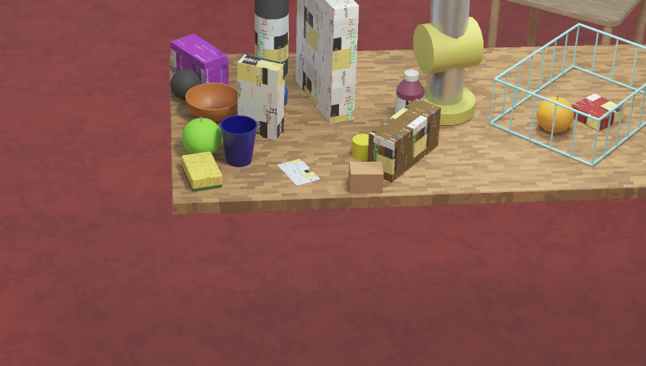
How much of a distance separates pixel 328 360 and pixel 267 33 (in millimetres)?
991

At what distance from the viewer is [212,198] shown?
9.218ft

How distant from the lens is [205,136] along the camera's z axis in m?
2.89

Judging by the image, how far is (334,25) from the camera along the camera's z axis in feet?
9.61

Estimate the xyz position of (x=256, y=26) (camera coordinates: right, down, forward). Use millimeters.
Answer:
(-148, -348, 3167)

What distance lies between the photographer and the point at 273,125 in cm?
297.8

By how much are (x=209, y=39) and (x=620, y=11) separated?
1544mm

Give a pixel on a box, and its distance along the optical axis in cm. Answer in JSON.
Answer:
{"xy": [262, 94], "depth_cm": 294.8}

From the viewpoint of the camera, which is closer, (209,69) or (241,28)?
(209,69)

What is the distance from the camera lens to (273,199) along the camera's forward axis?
2815 millimetres

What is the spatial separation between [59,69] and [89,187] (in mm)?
765

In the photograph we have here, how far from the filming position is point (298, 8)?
310.5 cm

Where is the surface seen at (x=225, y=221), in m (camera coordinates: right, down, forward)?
(-0.290, 0.115, 4.244)

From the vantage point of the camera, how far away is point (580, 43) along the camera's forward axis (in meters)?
5.26

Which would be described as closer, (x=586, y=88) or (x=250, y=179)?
(x=250, y=179)

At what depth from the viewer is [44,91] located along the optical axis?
4863 mm

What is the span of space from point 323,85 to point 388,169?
29.4 centimetres

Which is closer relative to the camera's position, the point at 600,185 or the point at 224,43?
the point at 600,185
